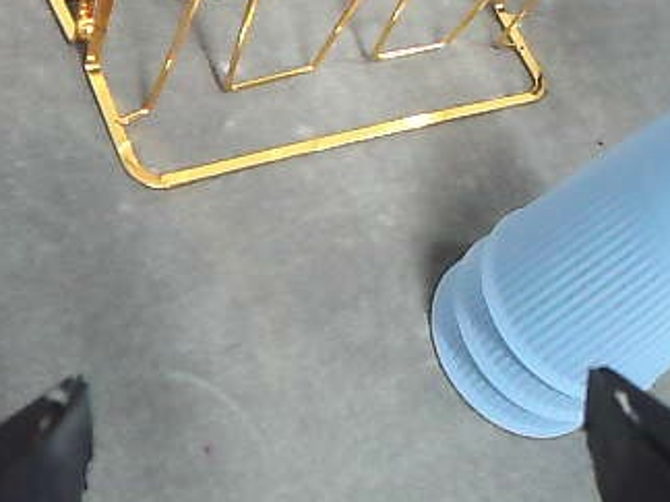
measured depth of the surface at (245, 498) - 34 centimetres.
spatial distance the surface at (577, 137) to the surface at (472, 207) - 9 centimetres.
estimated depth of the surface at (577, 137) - 48 centimetres.
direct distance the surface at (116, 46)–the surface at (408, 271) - 16 centimetres.
